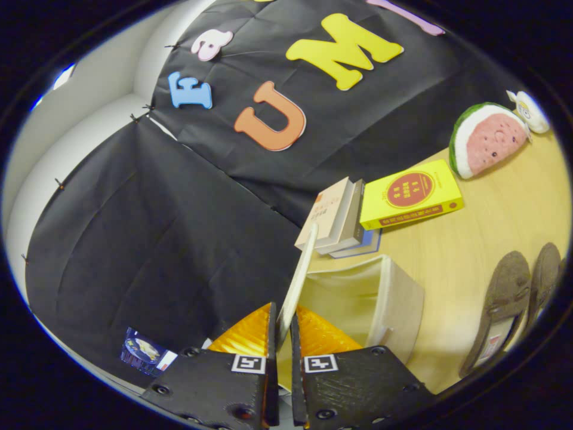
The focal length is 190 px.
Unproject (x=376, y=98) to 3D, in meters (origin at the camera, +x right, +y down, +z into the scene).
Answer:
(0.323, -0.486, 0.514)

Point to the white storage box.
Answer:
[379, 298]

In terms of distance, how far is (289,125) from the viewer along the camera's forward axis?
2.507ft

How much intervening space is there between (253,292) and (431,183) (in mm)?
1008

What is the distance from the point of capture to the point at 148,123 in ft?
3.19

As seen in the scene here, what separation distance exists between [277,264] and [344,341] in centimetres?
101.2

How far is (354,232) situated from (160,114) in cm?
152.9

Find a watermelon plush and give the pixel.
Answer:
[483,140]

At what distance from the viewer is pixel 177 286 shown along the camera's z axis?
85.3cm

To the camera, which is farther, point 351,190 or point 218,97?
point 218,97

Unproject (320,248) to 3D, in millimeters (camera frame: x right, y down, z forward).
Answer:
(104, 120, 583)

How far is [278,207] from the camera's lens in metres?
1.14

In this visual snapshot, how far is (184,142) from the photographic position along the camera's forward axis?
106.2 centimetres

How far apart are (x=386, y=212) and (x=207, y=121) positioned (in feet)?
3.44

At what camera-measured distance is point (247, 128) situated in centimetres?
86.1

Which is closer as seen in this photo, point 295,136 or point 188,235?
point 295,136

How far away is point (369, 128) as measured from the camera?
0.62 m

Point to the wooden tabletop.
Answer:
(474, 239)

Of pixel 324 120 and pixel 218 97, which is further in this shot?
pixel 218 97

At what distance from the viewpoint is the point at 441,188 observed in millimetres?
347
